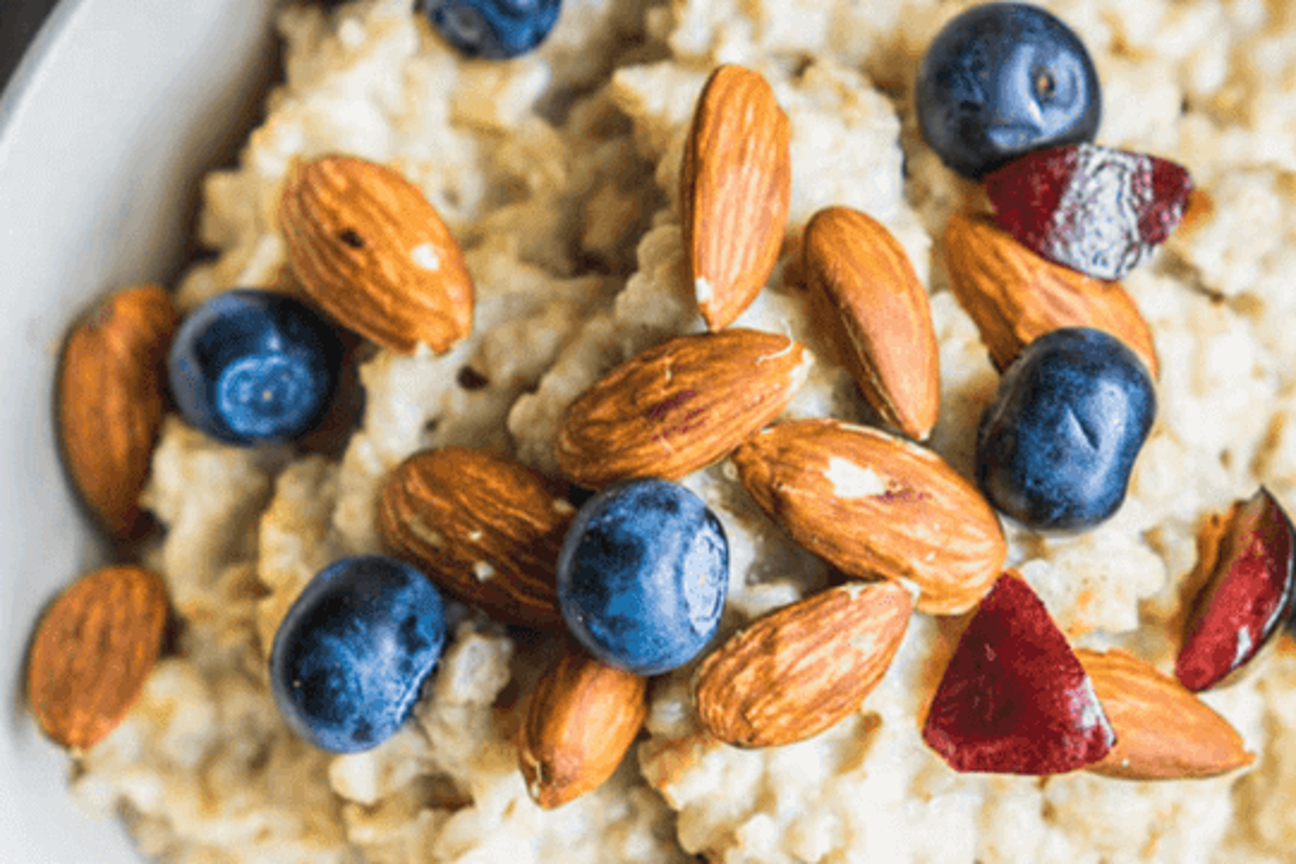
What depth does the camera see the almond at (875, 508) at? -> 19.5 cm.
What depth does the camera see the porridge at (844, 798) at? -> 19.9 cm.
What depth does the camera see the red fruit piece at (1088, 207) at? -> 20.5 cm.
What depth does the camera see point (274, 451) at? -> 22.3 cm.
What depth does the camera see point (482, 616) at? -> 20.7 cm.
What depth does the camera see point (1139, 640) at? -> 20.9 cm.
